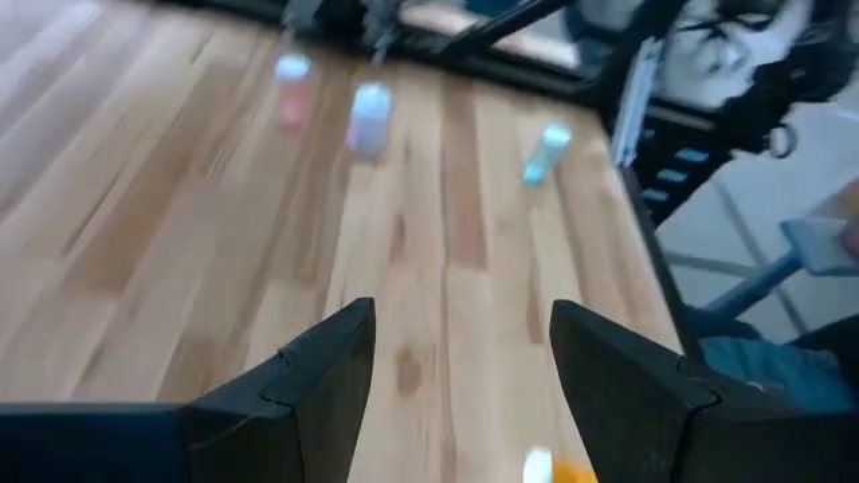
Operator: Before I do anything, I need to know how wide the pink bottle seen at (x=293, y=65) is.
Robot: About 2.9 cm
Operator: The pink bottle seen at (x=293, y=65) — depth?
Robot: About 38.2 cm
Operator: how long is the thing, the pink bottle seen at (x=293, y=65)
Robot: About 6.7 cm
